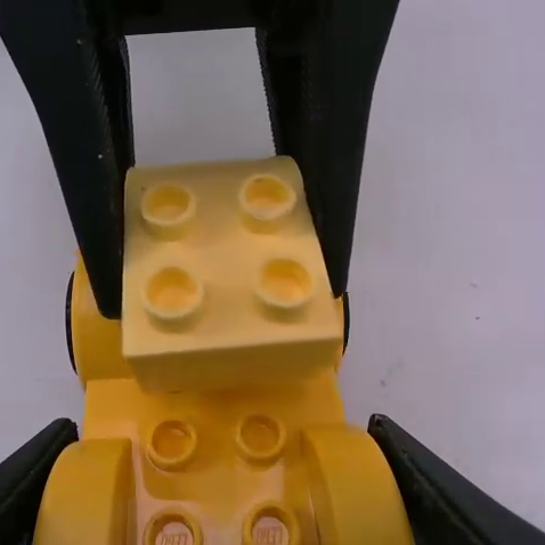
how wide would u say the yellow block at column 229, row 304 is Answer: 3.2 cm
